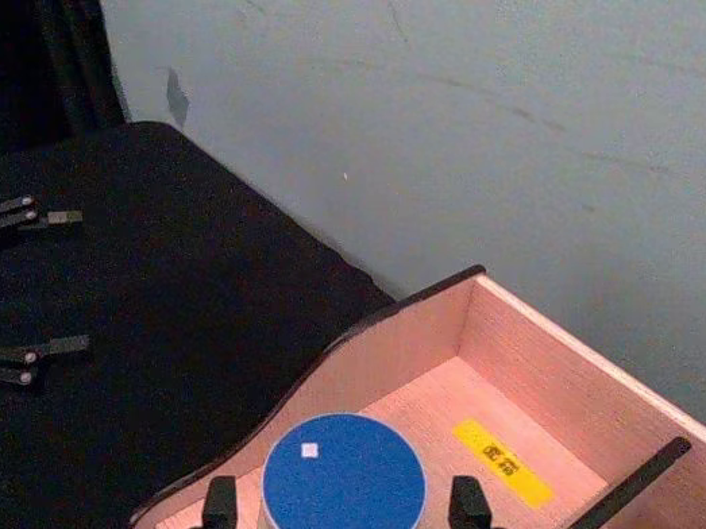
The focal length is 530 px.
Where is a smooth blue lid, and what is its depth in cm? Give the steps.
Position in the image: (342, 478)
Opposite edges: (262, 487), (424, 487)
Span in the image = 424 − 262 = 162 px
True span ≈ 4.5 cm
Depth = focal length × true span / span in the image = 530 × 4.5 / 162 = 14.7 cm
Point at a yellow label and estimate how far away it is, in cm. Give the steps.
Position in the image: (498, 458)
Opposite edges: (462, 423), (545, 502)
Span in the image = √((545 − 462)² + (502 − 423)²) = 115 px
True span ≈ 4.9 cm
Depth = focal length × true span / span in the image = 530 × 4.9 / 115 = 22.6 cm
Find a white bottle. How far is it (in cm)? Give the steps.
Position in the image: (339, 525)
Opposite edges: (260, 513), (422, 509)
Span in the image = √((422 − 260)² + (513 − 509)²) = 162 px
True span ≈ 4.4 cm
Depth = focal length × true span / span in the image = 530 × 4.4 / 162 = 14.4 cm
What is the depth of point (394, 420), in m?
0.256
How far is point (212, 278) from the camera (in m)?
0.478
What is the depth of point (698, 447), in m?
0.183
